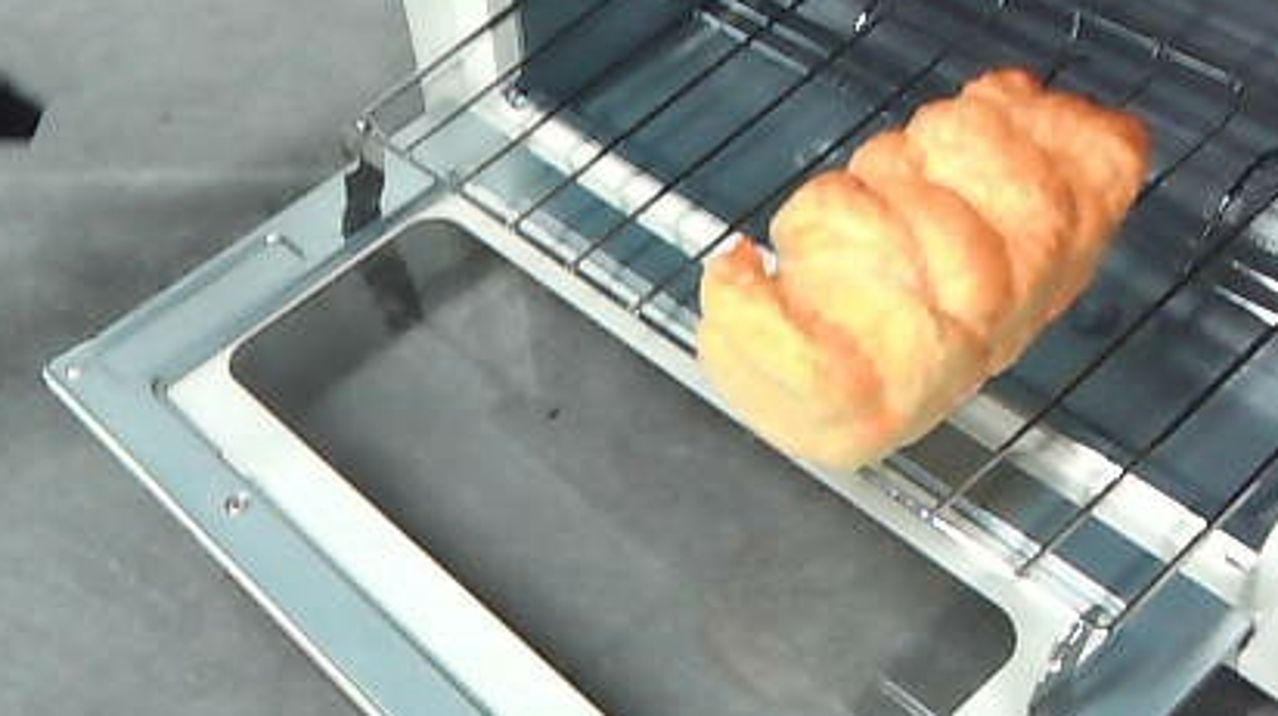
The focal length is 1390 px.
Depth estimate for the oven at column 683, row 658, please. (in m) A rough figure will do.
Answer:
I'd say 0.39 m.
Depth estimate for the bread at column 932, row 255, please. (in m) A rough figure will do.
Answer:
I'd say 0.29 m.
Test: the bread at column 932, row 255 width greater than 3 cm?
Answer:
Yes
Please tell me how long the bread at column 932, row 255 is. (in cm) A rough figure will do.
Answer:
I'd guess 10 cm.
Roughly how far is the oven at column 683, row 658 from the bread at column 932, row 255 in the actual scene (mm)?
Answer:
I'd say 138 mm.
